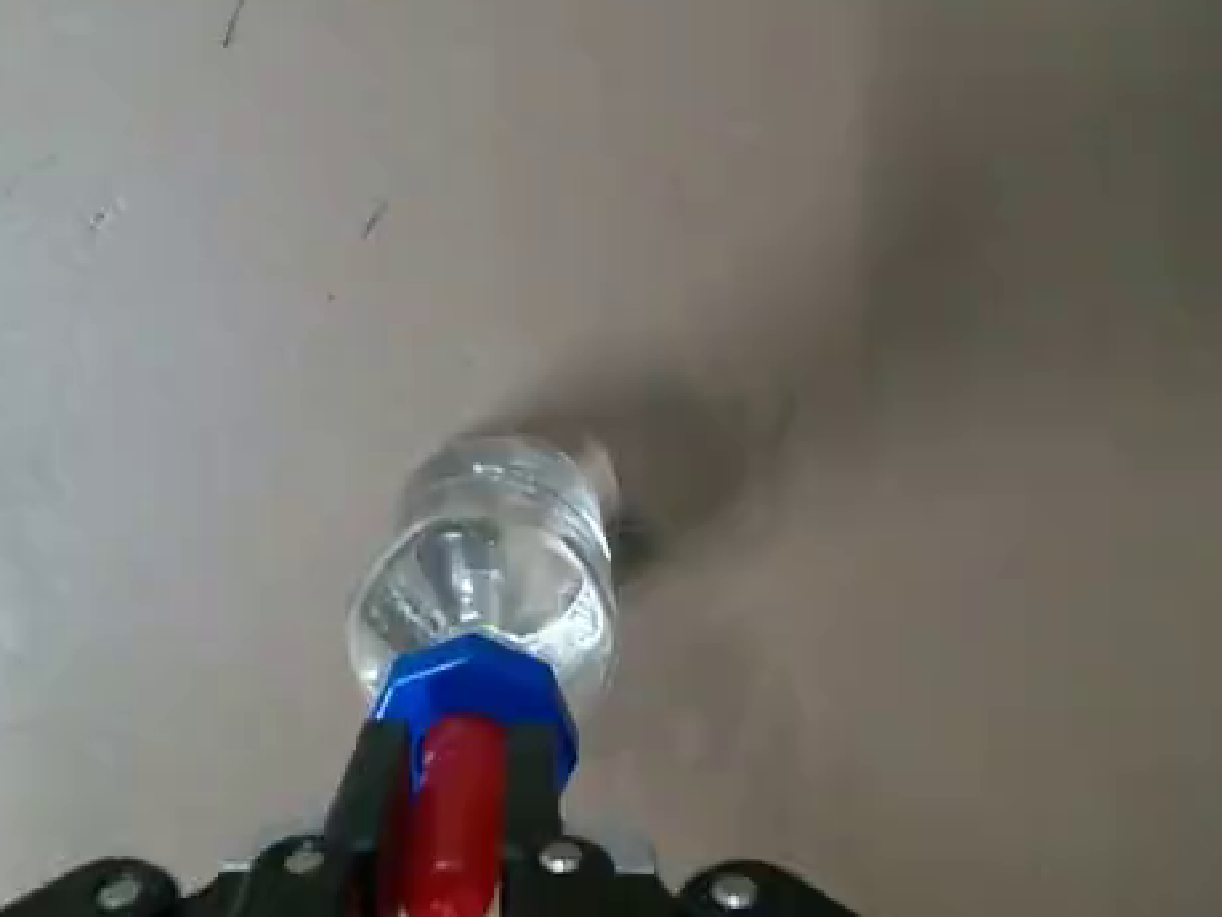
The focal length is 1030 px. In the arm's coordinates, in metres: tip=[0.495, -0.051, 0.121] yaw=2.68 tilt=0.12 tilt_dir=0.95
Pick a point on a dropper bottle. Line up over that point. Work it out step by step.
Dropper bottle: at (522, 527)
Going straight down, the gripper lands at: (462, 774)
Offset right in the image ~ 0.008 m
Offset up in the image ~ 0.016 m
Image right, in the arm's axes = (cos(yaw), sin(yaw)) = (cos(2.68), sin(2.68)) = (-0.895, 0.445)
Image up, in the arm's axes = (-sin(yaw), cos(yaw)) = (-0.445, -0.895)
Move = offset right * image right + offset up * image up = 0.008 * (-0.895, 0.445) + 0.016 * (-0.445, -0.895) = (-0.014, -0.011) m
New position = tip + move = (0.495, -0.051) + (-0.014, -0.011) = (0.481, -0.062) m
Distance to move = sqrt((-0.014)**2 + (-0.011)**2) = 0.018 m
Already lined up (within 0.02 m)? 0.018 < 0.02, so yes
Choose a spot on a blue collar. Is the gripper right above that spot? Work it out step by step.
Blue collar: at (471, 684)
Going straight down, the gripper lands at: (462, 774)
Offset right in the image ~ 0.000 m
Offset up in the image ~ 0.008 m
Image right, in the arm's axes = (cos(yaw), sin(yaw)) = (cos(2.68), sin(2.68)) = (-0.895, 0.445)
Image up, in the arm's axes = (-sin(yaw), cos(yaw)) = (-0.445, -0.895)
Move = offset right * image right + offset up * image up = 0.000 * (-0.895, 0.445) + 0.008 * (-0.445, -0.895) = (-0.004, -0.007) m
New position = tip + move = (0.495, -0.051) + (-0.004, -0.007) = (0.491, -0.058) m
Distance to move = sqrt((-0.004)**2 + (-0.007)**2) = 0.008 m
Lined up (within 0.02 m)? 0.008 < 0.02, so yes
